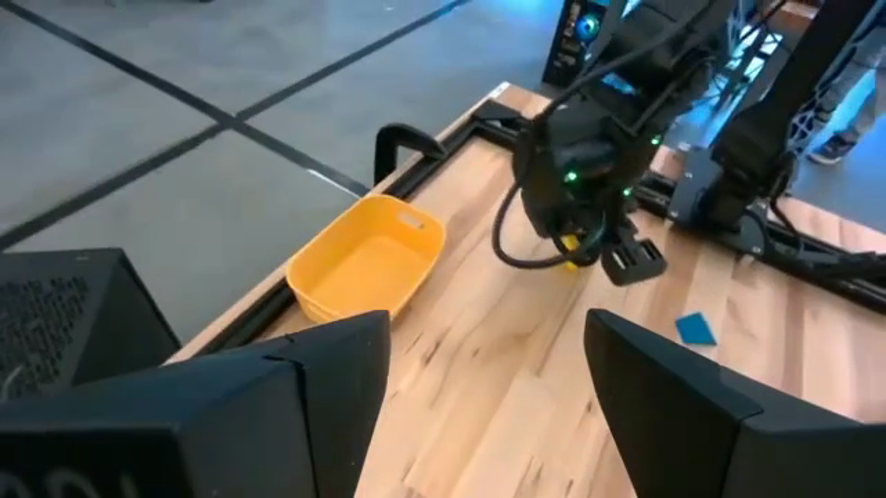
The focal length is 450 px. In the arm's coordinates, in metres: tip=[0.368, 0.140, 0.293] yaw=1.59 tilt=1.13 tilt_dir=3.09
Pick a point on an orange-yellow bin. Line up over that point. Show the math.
Orange-yellow bin: pixel (357, 270)
Going straight down, the gripper lands: below the image
Offset right in the image ≈ -0.070 m
Offset up in the image ≈ 0.268 m
Image right, in the arm's axes = (cos(yaw), sin(yaw)) = (cos(1.59), sin(1.59)) = (-0.019, 1.000)
Image up, in the arm's axes = (-sin(yaw), cos(yaw)) = (-1.000, -0.019)
Move = offset right × image right + offset up × image up = -0.070 × (-0.019, 1.000) + 0.268 × (-1.000, -0.019) = (-0.267, -0.075) m
Goal = tip + move = (0.368, 0.140) + (-0.267, -0.075) = (0.101, 0.065) m
Length of the move = √((-0.267)² + (-0.075)²) = 0.277 m
Lined up already (within 0.02 m)? 0.277 ≥ 0.02, so no
